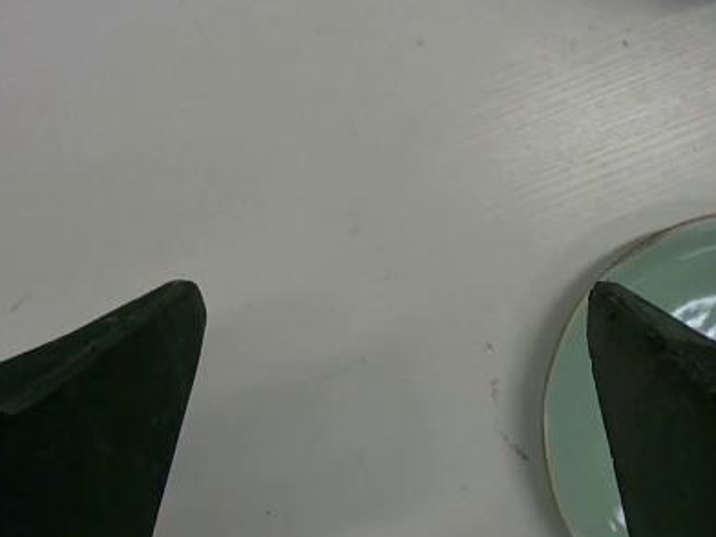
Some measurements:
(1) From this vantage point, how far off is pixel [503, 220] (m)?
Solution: 0.342 metres.
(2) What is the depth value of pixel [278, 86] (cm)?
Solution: 35.0 centimetres.
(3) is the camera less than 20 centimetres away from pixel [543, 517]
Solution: No.
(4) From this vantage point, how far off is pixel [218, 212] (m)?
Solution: 0.356 metres.
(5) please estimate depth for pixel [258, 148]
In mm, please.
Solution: 352 millimetres.
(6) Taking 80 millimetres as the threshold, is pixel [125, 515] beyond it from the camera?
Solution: Yes.
